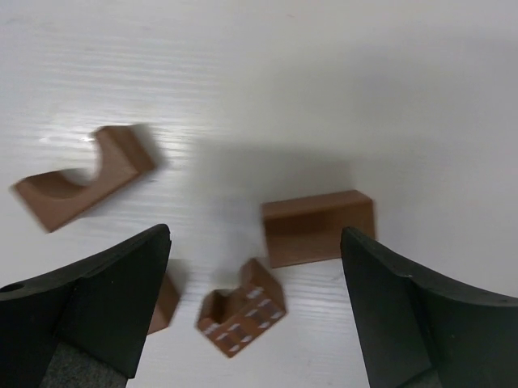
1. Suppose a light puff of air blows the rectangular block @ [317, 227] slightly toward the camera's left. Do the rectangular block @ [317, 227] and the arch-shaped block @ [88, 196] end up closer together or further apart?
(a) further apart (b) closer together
b
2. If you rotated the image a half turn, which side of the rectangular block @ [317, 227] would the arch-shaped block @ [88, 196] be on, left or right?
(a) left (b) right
b
